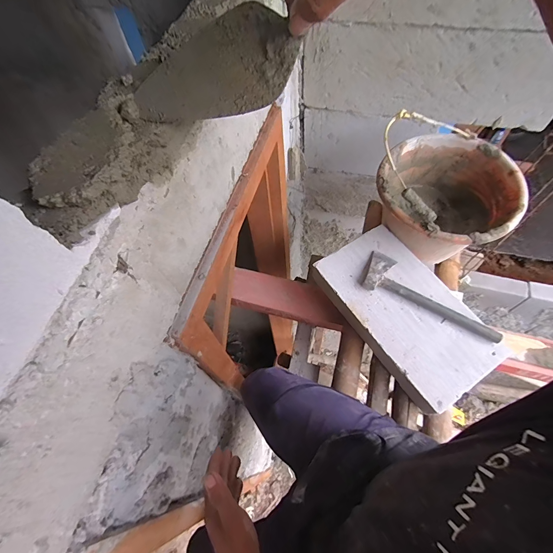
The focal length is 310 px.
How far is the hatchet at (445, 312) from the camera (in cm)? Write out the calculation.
Edge pixels: (365, 267), (501, 335)
Real size ≈ 31.9 cm
Size in pixels = √((501 − 365)² + (335 − 267)²) = 152 px
Depth = focal length × real size / size in pixels = 310 × 31.9 / 152 = 65.1 cm
